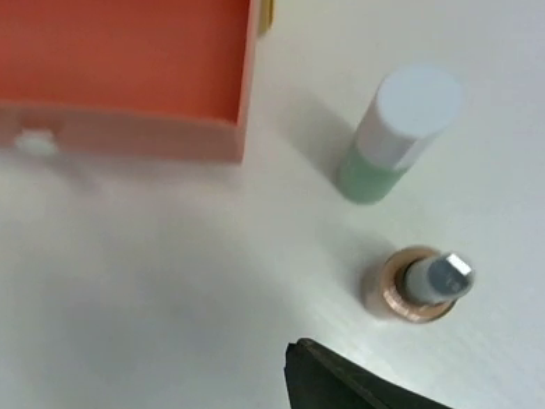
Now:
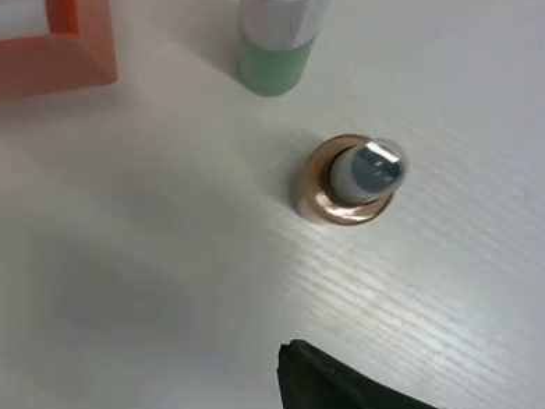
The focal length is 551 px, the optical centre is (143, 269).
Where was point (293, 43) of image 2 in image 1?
[393, 168]
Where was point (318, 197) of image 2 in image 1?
[387, 293]
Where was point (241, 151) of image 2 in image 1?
[324, 243]
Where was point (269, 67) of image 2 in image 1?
[367, 180]
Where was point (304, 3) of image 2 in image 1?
[413, 140]
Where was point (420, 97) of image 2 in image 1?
[486, 231]
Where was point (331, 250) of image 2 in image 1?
[385, 343]
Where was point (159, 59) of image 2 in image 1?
[270, 153]
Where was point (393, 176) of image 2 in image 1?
[461, 286]
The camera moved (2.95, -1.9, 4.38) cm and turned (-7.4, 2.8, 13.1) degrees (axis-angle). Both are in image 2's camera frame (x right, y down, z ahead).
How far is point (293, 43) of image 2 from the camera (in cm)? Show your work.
Match in image 1: (393, 168)
Lens distortion: small
Corrected for the turn = (393, 168) rotated by (7.4, -2.8, -13.1) degrees = (333, 43)
Shift in x = 333 - 293 = 40 px
Pixels from centre = 333 - 143 = 190 px
Depth = (focal length * move right - pixels from centre * move ahead) / shift = (551 * 2.95 - 190 * 4.38) / 40 = (1625.45 - 832.2) / 40 = 793.25 / 40 = 19.8 cm
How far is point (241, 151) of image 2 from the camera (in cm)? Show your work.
Match in image 1: (324, 243)
Lens distortion: small
Corrected for the turn = (324, 243) rotated by (7.4, -2.8, -13.1) degrees = (279, 135)
Shift in x = 279 - 241 = 38 px
Pixels from centre = 279 - 143 = 136 px
Depth = (focal length * move right - pixels from centre * move ahead) / shift = (551 * 2.95 - 136 * 4.38) / 38 = (1625.45 - 595.68) / 38 = 1029.77 / 38 = 27.1 cm
